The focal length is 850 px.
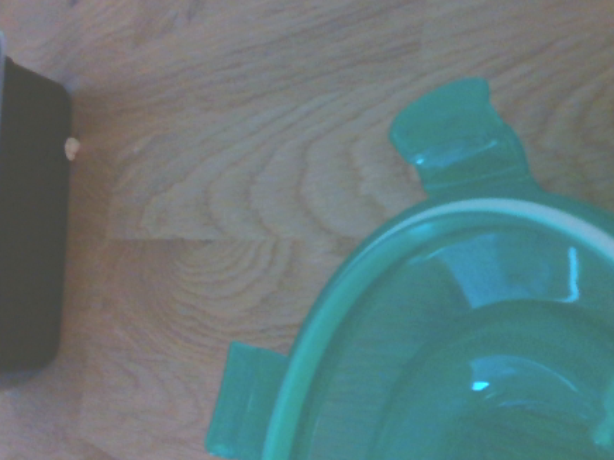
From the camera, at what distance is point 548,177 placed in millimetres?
188

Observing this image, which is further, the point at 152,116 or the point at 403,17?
the point at 152,116

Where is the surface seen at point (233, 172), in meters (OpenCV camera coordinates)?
(-0.027, -0.021, 0.313)

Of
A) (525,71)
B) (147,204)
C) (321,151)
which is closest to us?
(525,71)

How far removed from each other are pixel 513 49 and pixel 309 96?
0.09 meters

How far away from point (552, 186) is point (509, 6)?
50 mm

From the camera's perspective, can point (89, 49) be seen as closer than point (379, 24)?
No

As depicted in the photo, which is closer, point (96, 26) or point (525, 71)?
point (525, 71)

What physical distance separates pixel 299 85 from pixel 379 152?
0.05 m

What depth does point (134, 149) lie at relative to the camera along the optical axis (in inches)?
15.58

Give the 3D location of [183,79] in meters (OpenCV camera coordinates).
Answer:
(-0.051, -0.063, 0.362)

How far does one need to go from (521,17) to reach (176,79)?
0.651ft

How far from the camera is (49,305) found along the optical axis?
0.44 meters

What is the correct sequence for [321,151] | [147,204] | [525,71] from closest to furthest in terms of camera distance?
[525,71], [321,151], [147,204]

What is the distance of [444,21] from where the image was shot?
0.23 m

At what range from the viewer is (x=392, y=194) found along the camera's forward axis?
235 millimetres

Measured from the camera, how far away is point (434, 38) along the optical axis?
229 millimetres

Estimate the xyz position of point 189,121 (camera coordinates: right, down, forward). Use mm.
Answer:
(-48, -44, 351)

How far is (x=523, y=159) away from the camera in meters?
0.20

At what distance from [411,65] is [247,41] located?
0.10 meters

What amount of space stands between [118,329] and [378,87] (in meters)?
0.18

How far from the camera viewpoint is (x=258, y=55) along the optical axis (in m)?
0.31

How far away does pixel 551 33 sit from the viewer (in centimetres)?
19.4
